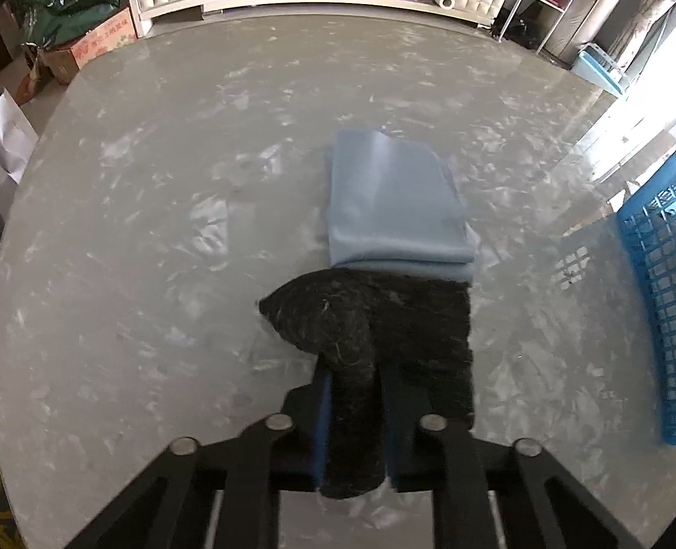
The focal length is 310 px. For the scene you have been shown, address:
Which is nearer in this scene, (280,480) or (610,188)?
(280,480)

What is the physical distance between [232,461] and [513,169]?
21.8 cm

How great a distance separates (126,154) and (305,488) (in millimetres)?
199

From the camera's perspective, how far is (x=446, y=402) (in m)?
0.114

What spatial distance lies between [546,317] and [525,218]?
0.062 m

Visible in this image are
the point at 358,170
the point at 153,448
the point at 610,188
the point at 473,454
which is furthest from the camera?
the point at 610,188

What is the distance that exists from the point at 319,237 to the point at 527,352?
4.75 inches

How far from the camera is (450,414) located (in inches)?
4.41

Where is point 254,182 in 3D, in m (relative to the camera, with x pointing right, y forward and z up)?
(-0.043, 0.153, 0.047)

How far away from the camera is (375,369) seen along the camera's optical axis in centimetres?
10.9

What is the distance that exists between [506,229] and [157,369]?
0.194m

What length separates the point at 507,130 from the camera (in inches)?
7.65

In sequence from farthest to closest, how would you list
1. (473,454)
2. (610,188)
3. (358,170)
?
(610,188), (358,170), (473,454)

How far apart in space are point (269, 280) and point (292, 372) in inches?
1.62

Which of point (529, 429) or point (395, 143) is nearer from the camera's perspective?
point (529, 429)

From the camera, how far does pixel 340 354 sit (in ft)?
0.364

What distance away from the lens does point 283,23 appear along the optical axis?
8.56 inches

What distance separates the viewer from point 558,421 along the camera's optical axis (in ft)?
0.406

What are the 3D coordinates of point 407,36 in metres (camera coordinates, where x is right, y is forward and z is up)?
(0.063, 0.229, 0.228)

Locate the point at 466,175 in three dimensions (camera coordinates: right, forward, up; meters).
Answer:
(0.076, 0.170, 0.060)

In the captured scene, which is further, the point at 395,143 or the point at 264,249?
the point at 395,143

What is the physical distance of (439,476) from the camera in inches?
2.35

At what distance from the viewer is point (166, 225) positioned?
140 millimetres
